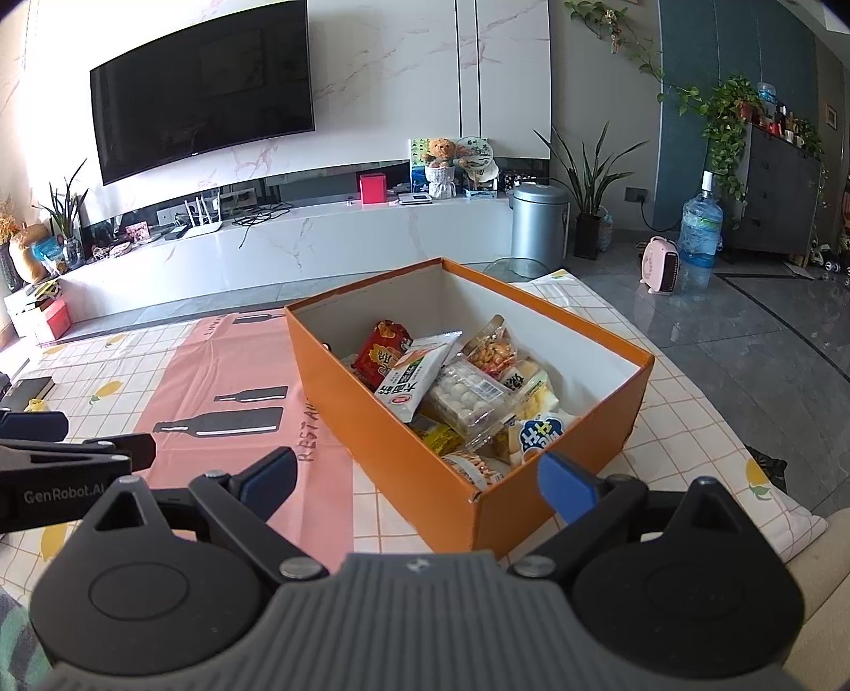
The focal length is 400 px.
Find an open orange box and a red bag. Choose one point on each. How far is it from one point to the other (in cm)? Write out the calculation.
Open orange box: pixel (372, 404), depth ~ 26.1 cm
Red bag: pixel (384, 354), depth ~ 41.5 cm
Gap in the image plane ~ 3.6 cm
Depth gap = 41.5 - 26.1 = 15.4 cm
Straight-line distance = sqrt(gap in the image plane**2 + depth gap**2) = sqrt(3.6**2 + 15.4**2) = 15.8 cm
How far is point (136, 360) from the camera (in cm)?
52.4
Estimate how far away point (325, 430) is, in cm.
39.4
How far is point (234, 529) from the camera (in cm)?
6.6
